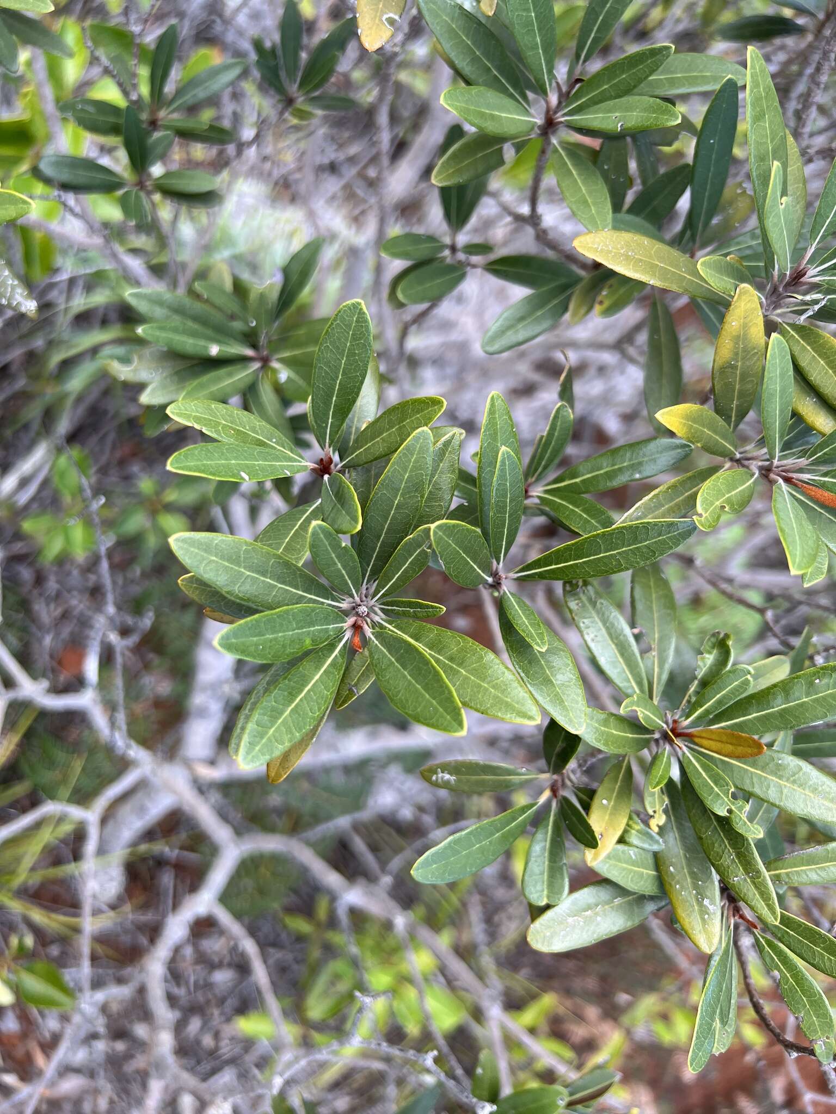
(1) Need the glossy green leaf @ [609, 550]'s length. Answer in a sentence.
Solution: I'd say 2.6 inches.
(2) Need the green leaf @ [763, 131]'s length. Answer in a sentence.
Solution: I'd say 3.3 inches.
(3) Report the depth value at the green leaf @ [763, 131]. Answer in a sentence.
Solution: The green leaf @ [763, 131] sits about 11.9 inches away.
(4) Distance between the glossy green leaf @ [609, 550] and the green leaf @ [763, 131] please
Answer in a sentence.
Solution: It comes to 6.8 inches.
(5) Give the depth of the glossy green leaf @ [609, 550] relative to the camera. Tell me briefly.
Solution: Maybe 11.2 inches.
